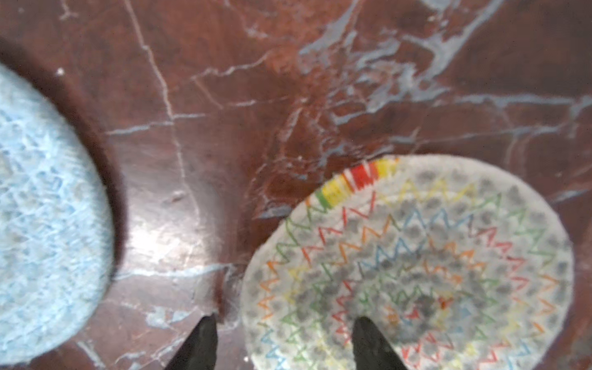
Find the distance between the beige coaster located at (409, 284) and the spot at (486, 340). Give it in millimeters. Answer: 37
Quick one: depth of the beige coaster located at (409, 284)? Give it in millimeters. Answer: 95
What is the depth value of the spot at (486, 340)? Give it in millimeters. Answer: 104
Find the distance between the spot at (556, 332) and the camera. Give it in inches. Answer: 4.2
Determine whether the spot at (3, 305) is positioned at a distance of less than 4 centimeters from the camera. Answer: no
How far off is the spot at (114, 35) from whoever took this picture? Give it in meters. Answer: 0.070
